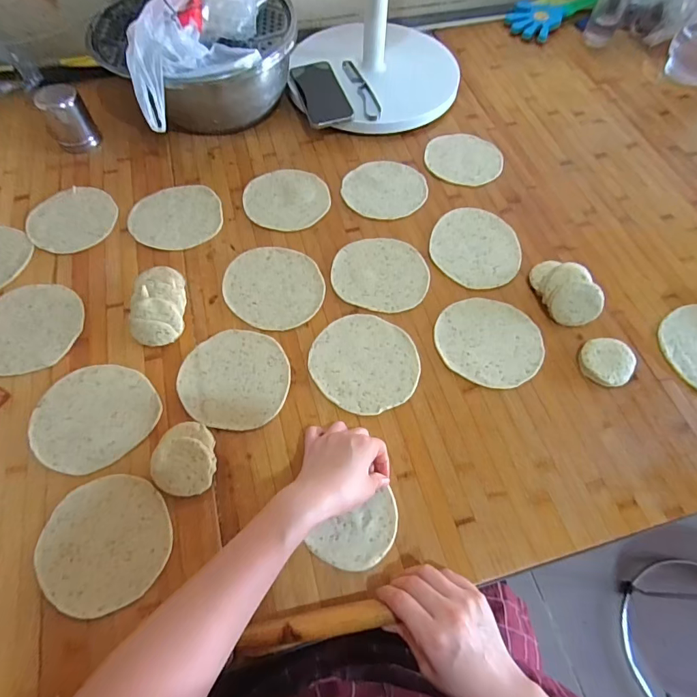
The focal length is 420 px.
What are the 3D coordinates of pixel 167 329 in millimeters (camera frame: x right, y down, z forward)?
(-232, -24, 543)

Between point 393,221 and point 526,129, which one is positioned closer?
point 393,221

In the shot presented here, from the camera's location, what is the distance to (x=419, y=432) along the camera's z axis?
49.2 centimetres

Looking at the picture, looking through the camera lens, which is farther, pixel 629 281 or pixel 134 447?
pixel 629 281

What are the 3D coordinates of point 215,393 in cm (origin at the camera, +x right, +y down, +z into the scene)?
(-16.2, 5.5, 51.6)

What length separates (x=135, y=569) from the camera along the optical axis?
42.4 centimetres

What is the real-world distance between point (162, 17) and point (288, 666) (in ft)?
2.705

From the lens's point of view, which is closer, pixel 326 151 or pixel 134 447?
pixel 134 447

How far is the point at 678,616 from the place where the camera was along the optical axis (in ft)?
3.033

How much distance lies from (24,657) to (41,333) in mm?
358

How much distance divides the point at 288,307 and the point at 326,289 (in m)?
0.058

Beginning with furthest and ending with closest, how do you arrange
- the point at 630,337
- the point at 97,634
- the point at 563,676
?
the point at 563,676 → the point at 630,337 → the point at 97,634

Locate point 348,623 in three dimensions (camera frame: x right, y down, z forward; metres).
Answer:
(0.000, 0.251, 0.381)

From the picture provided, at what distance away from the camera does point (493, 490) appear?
1.520 ft

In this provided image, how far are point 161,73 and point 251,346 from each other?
412mm

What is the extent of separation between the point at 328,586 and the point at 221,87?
73.5cm

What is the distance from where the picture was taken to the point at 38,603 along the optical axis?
0.409 metres

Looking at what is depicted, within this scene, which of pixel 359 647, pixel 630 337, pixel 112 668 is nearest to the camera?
pixel 112 668

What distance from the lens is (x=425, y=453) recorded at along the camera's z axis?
18.93 inches

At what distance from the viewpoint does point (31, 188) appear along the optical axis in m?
0.682

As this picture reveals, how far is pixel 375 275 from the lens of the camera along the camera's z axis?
60.0cm

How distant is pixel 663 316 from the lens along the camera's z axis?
0.573 m

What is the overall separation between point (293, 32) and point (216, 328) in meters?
0.501
